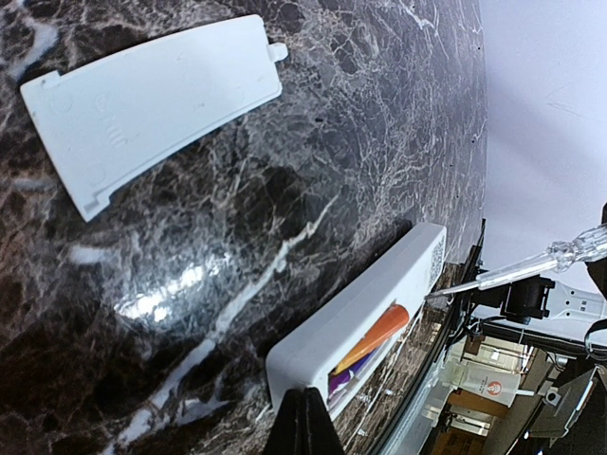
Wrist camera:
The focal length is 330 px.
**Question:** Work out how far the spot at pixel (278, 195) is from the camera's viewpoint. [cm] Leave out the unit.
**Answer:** 9.4

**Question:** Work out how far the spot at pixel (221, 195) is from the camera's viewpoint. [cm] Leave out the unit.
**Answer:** 7.8

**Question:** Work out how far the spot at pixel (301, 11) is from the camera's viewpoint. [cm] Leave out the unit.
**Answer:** 8.8

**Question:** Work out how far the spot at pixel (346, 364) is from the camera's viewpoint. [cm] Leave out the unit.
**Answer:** 10.4

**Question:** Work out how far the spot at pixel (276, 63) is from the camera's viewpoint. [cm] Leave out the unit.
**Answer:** 8.4

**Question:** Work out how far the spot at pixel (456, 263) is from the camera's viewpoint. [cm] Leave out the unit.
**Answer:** 38.5

